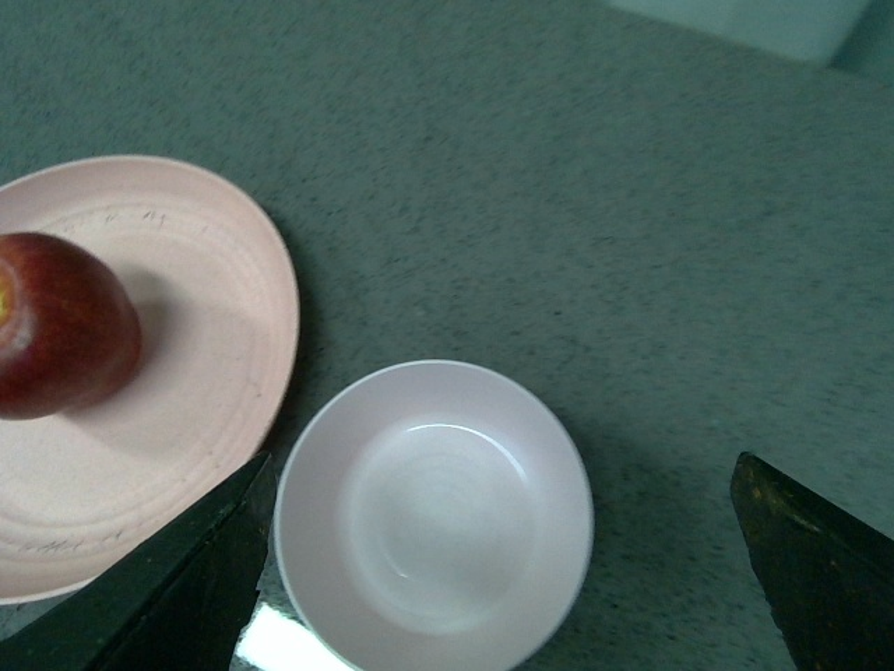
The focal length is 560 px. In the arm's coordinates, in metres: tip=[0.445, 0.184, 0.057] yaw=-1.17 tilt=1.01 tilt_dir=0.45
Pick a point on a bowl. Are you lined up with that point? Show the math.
Bowl: pixel (433, 517)
Where the gripper would land if it went straight down: (489, 565)
Error right in the picture: about -0.025 m
Error up in the picture: about 0.021 m
Picture right, in the arm's axes = (cos(yaw), sin(yaw)) = (cos(-1.17), sin(-1.17)) = (0.390, -0.921)
Picture up, in the arm's axes = (-sin(yaw), cos(yaw)) = (0.921, 0.390)
Move = error right * picture right + error up * picture up = -0.025 * (0.390, -0.921) + 0.021 * (0.921, 0.390) = (0.010, 0.031) m
Target = tip + move = (0.445, 0.184) + (0.010, 0.031) = (0.455, 0.215) m
Distance to move = sqrt(0.010^2 + 0.031^2) = 0.033 m
Lined up (within 0.02 m)? 0.033 >= 0.02, so no
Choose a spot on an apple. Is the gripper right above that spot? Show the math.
Apple: pixel (70, 322)
Where the gripper would land if it went straight down: (489, 565)
Error right in the picture: about -0.175 m
Error up in the picture: about 0.087 m
Picture right, in the arm's axes = (cos(yaw), sin(yaw)) = (cos(-1.17), sin(-1.17)) = (0.390, -0.921)
Picture up, in the arm's axes = (-sin(yaw), cos(yaw)) = (0.921, 0.390)
Move = error right * picture right + error up * picture up = -0.175 * (0.390, -0.921) + 0.087 * (0.921, 0.390) = (0.012, 0.195) m
Target = tip + move = (0.445, 0.184) + (0.012, 0.195) = (0.457, 0.379) m
Distance to move = sqrt(0.012^2 + 0.195^2) = 0.195 m
Lined up (within 0.02 m)? 0.195 >= 0.02, so no
